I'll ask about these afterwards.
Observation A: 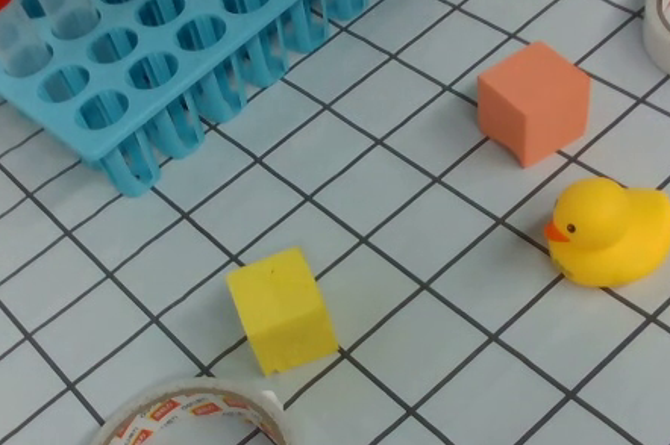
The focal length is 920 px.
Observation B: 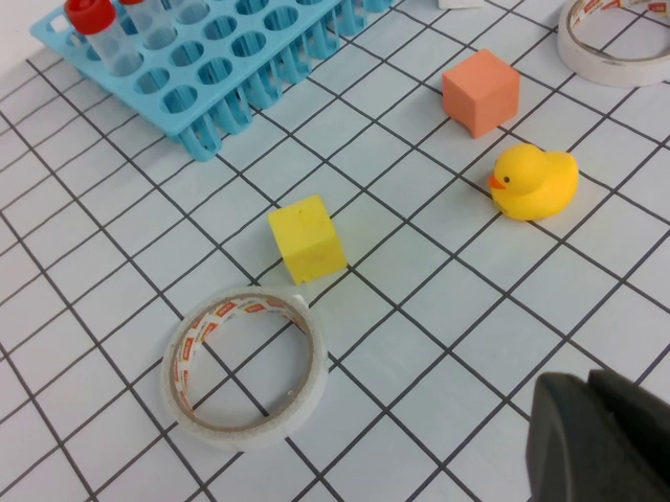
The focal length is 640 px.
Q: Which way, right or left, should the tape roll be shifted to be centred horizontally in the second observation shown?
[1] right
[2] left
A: [1] right
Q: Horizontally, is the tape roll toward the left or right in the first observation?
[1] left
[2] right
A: [1] left
